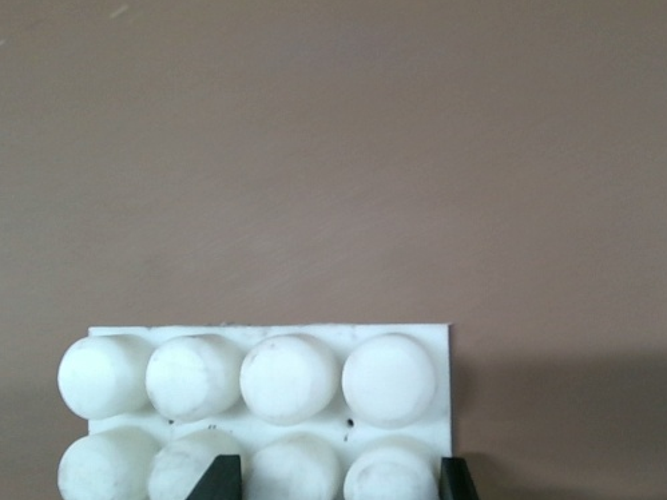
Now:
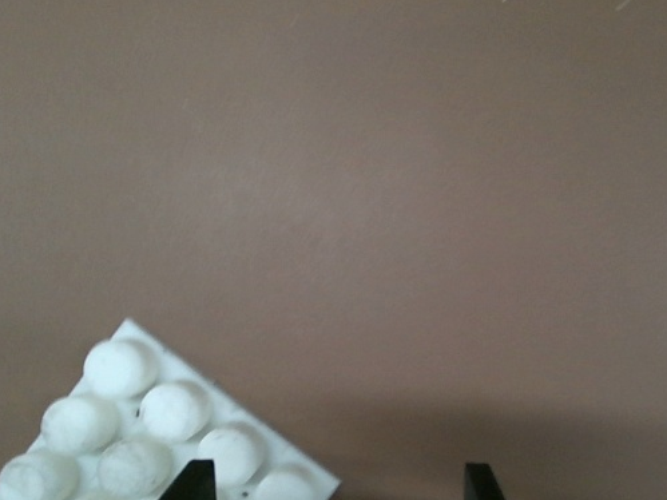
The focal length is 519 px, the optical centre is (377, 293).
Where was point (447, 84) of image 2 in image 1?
out of view
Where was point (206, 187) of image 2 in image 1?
out of view
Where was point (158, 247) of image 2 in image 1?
out of view
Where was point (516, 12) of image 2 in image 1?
[4, 83]
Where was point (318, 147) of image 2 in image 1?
out of view
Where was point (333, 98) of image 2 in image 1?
out of view
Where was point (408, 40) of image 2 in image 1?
out of view
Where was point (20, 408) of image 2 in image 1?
out of view
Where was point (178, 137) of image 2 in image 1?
out of view
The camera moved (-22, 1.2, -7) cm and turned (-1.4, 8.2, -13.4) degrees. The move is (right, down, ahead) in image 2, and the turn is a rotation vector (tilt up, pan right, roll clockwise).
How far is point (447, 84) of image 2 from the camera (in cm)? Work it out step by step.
Same point in image 1: out of view, so can't triangulate
Depth ≈ 24.9 cm
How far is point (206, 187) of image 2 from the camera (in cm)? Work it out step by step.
Same point in image 1: out of view, so can't triangulate
Depth ≈ 25.1 cm
